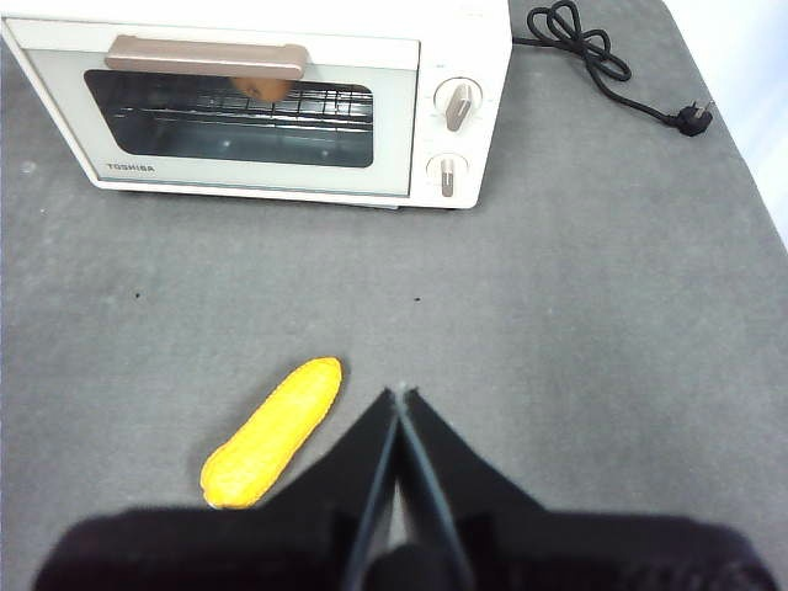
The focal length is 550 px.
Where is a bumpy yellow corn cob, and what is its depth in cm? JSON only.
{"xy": [248, 464], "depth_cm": 37.3}
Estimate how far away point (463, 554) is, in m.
0.070
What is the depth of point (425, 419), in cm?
11.2
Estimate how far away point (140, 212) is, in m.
0.542
